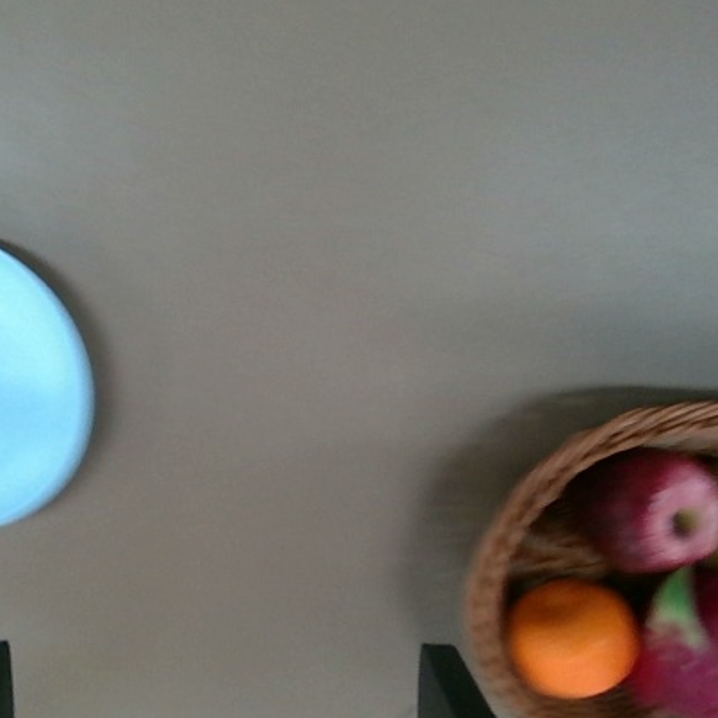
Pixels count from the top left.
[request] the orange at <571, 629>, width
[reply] The orange at <571, 629> measures 7.7 centimeters across.
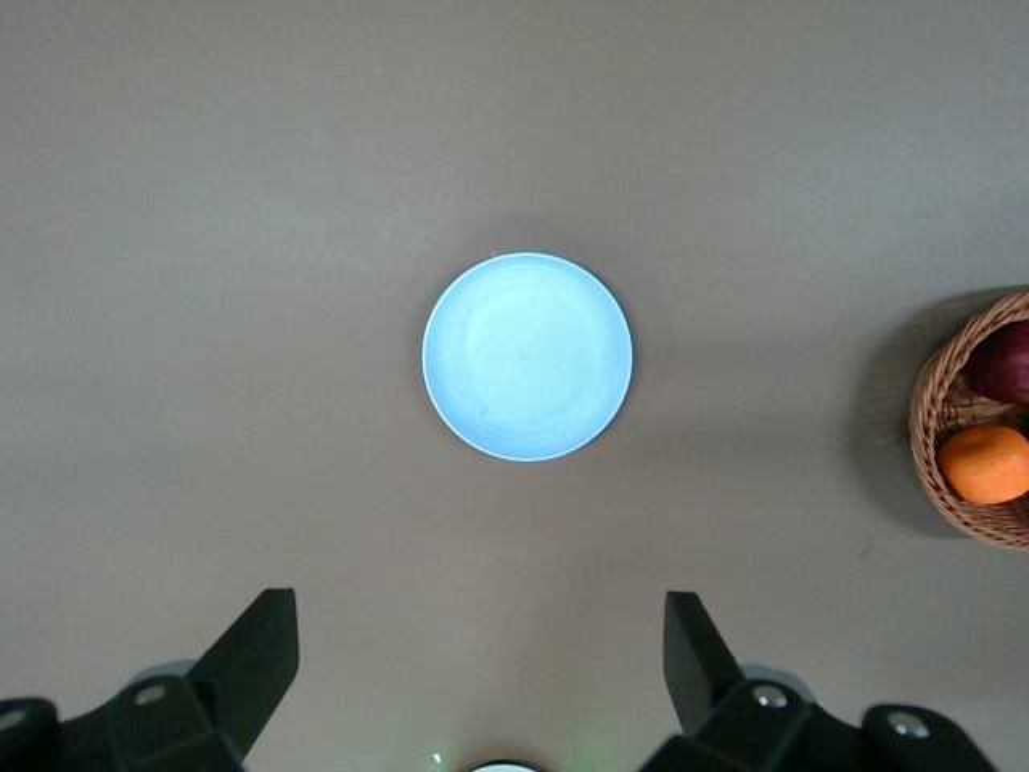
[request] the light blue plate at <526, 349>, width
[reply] The light blue plate at <526, 349> measures 19.7 centimeters across.
